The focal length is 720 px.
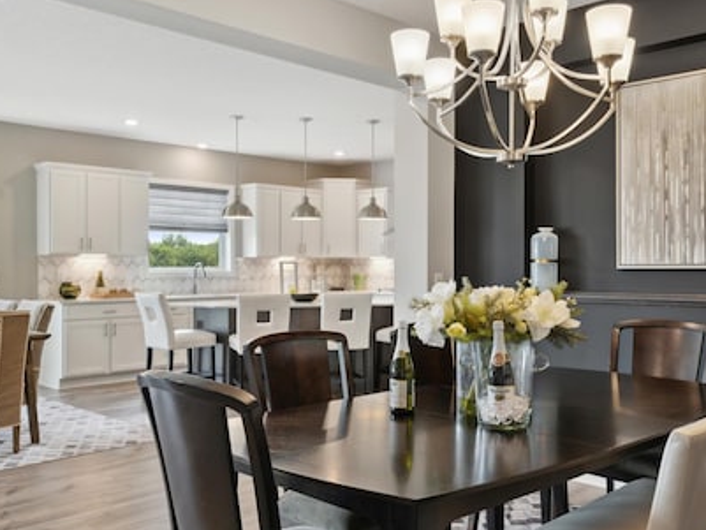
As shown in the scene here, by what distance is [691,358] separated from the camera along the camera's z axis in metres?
2.92

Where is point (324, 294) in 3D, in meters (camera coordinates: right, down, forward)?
(-0.22, 0.24, 5.68)

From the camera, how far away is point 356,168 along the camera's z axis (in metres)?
9.92

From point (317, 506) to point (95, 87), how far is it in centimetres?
460

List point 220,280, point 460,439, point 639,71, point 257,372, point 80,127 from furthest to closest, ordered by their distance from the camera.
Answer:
point 220,280 → point 80,127 → point 639,71 → point 257,372 → point 460,439

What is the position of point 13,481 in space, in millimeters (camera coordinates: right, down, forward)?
(-1854, 1182, 3912)

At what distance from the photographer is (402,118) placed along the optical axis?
456cm

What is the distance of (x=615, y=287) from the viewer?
398cm

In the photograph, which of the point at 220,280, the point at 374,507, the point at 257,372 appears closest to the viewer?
the point at 374,507

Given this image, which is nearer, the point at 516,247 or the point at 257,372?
the point at 257,372

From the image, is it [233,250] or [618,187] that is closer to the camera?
[618,187]

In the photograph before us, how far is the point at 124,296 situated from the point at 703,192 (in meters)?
5.85

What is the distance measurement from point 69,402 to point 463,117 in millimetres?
4173

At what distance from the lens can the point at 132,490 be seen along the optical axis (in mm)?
3768

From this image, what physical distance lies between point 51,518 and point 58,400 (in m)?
3.17

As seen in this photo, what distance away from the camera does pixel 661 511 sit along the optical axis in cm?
128

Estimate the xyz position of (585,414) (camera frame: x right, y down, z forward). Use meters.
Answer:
(0.68, 0.44, 2.09)

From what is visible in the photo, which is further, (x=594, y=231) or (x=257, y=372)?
(x=594, y=231)

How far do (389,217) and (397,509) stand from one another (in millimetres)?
8059

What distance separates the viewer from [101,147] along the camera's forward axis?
306 inches

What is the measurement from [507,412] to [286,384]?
84 cm

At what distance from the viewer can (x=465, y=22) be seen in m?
2.20

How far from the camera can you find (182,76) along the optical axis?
5441mm
